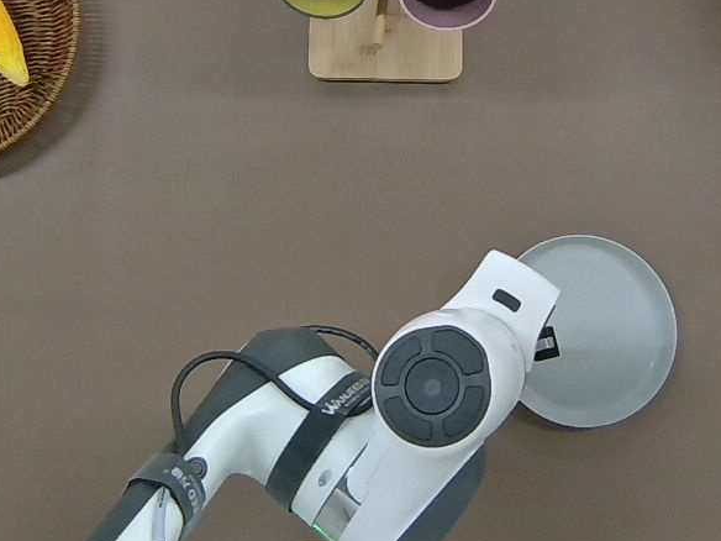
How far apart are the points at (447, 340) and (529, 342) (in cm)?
14.1
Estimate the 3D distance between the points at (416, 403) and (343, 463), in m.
0.076
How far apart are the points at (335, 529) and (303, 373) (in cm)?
9.7
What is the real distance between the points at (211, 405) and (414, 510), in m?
0.141
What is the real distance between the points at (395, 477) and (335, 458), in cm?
4.5
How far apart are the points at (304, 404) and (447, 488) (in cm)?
10.4
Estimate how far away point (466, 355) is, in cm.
50.2
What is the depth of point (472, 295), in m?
0.644
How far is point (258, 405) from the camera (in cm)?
54.2
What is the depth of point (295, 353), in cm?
56.8
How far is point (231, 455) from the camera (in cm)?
52.7
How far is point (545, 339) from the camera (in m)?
0.746
